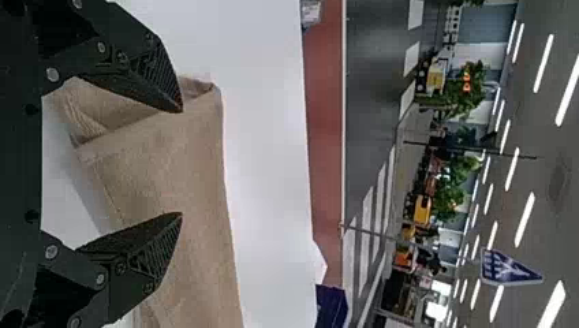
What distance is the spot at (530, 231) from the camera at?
Roughly 5643 millimetres.
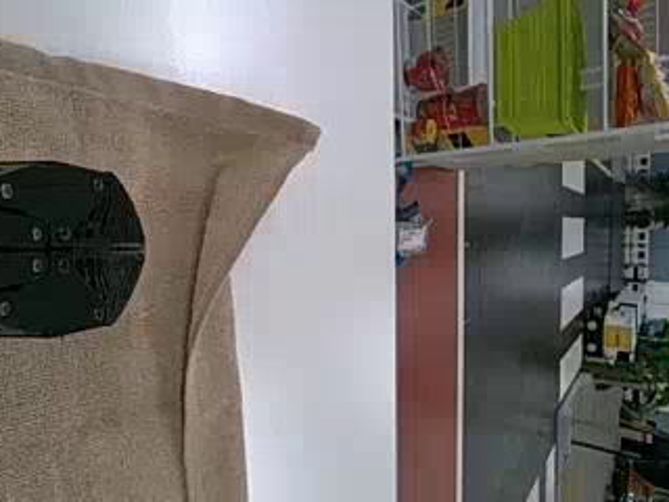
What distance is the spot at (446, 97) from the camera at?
Roughly 1493 millimetres.
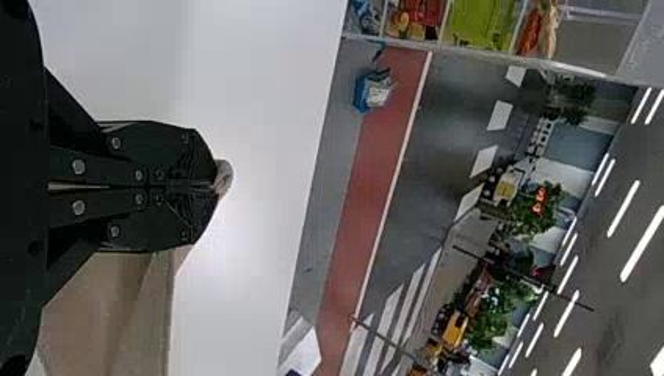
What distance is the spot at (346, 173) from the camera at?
Roughly 2530 millimetres.
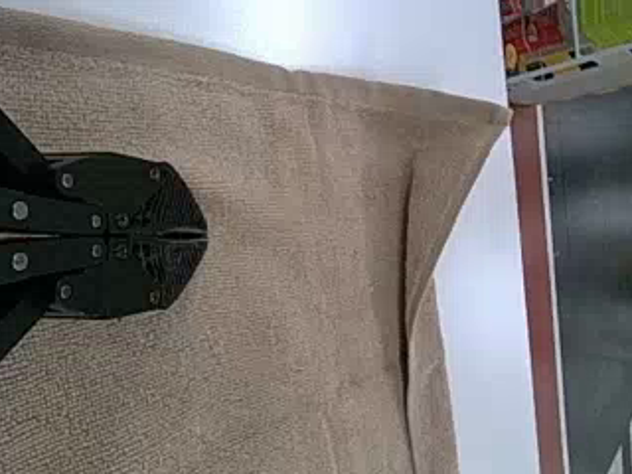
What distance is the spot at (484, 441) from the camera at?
Roughly 384 millimetres.
